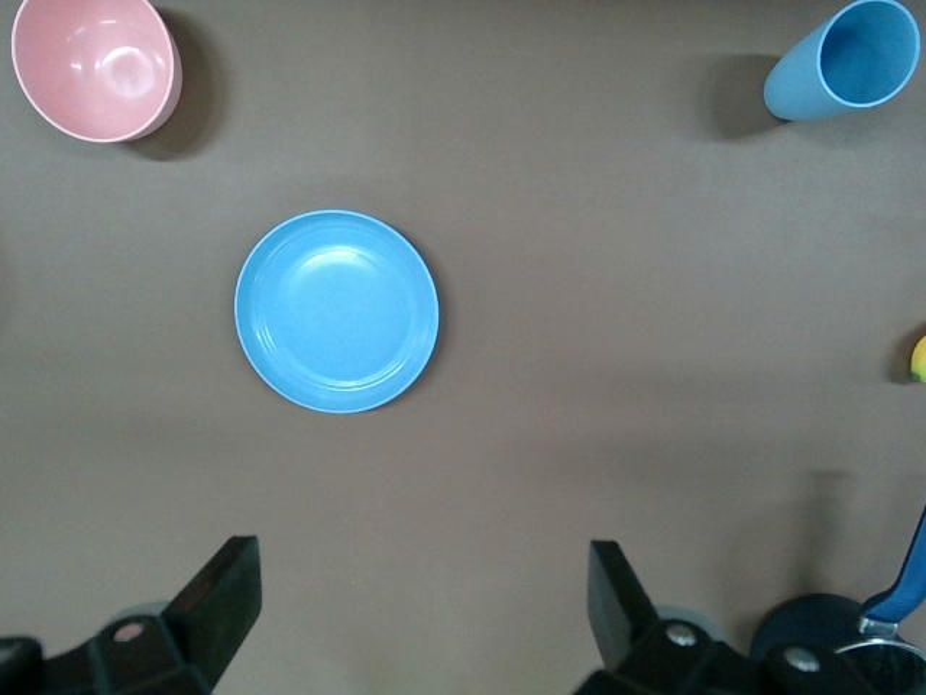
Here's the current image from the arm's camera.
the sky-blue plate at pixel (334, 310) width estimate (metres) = 0.200
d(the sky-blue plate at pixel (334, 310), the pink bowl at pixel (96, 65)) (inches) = 12.1
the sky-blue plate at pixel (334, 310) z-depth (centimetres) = 55.9
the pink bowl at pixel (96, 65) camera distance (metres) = 0.506
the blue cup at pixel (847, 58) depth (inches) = 19.1
